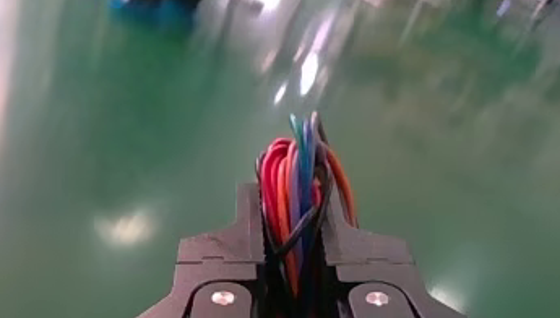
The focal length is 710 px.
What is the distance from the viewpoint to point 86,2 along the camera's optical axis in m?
3.234

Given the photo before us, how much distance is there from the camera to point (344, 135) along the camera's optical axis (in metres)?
2.772

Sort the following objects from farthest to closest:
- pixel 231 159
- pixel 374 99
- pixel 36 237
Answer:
1. pixel 374 99
2. pixel 231 159
3. pixel 36 237

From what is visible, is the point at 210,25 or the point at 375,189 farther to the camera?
the point at 210,25

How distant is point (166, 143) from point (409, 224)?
2.759 feet

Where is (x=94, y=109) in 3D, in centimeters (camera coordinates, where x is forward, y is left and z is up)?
(239.9, 63.4, 16.8)

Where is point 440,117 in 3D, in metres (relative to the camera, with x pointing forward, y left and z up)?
(3.202, -0.707, 0.180)

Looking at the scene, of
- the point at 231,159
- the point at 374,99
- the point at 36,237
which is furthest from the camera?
the point at 374,99

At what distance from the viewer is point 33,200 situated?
186.1 centimetres

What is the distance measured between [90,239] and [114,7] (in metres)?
1.757

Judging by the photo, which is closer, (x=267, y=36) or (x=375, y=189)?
(x=375, y=189)

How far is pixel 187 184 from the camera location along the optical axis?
7.081 feet

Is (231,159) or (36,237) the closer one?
(36,237)

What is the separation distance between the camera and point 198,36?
3.238m

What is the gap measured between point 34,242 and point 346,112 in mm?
1579

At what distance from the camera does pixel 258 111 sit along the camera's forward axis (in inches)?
107.46

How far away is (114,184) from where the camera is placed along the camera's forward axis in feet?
6.695

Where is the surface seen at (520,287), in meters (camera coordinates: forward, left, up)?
(2.171, -0.726, -0.394)

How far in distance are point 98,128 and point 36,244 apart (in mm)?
648

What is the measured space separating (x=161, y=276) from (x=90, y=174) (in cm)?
46.4

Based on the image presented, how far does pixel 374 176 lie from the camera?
2.551m

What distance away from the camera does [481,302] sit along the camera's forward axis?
6.718 feet

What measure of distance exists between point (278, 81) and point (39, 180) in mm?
1328
